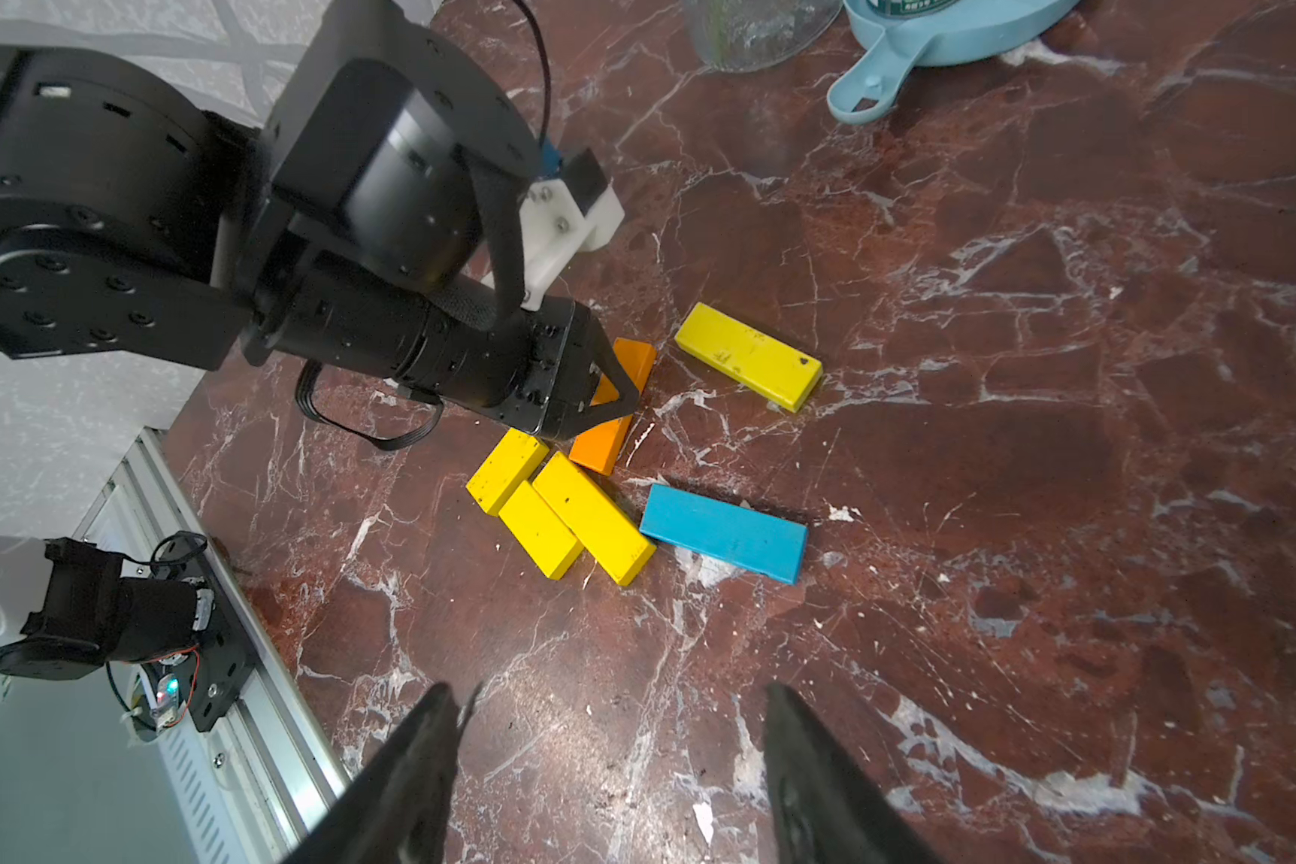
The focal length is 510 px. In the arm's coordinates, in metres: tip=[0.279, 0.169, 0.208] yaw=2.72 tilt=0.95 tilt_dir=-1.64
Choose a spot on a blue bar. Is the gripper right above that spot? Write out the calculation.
Blue bar: pixel (724, 533)
Going straight down, the gripper lands at: (776, 670)
Offset right in the image ≈ -0.018 m
Offset up in the image ≈ 0.064 m
Image right, in the arm's axes = (cos(yaw), sin(yaw)) = (cos(2.72), sin(2.72)) = (-0.912, 0.409)
Image up, in the arm's axes = (-sin(yaw), cos(yaw)) = (-0.409, -0.912)
Move = offset right * image right + offset up * image up = -0.018 * (-0.912, 0.409) + 0.064 * (-0.409, -0.912) = (-0.010, -0.066) m
Target = tip + move = (0.279, 0.169) + (-0.010, -0.066) = (0.269, 0.103) m
Distance to move = sqrt((-0.010)^2 + (-0.066)^2) = 0.067 m
Lined up (within 0.02 m)? 0.067 >= 0.02, so no
